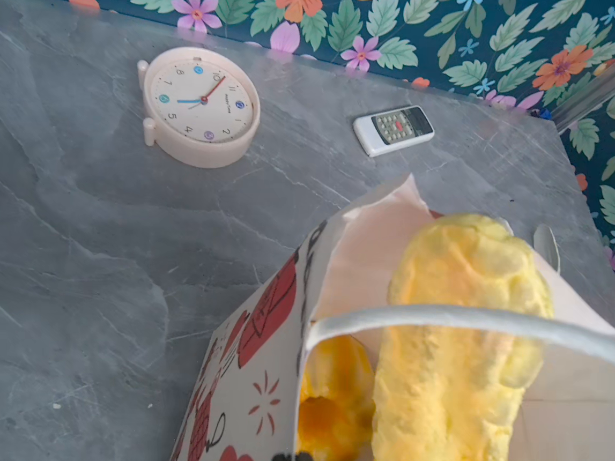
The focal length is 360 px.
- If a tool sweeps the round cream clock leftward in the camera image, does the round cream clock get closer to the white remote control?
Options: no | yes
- no
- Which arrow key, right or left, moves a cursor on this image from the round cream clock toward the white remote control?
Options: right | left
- right
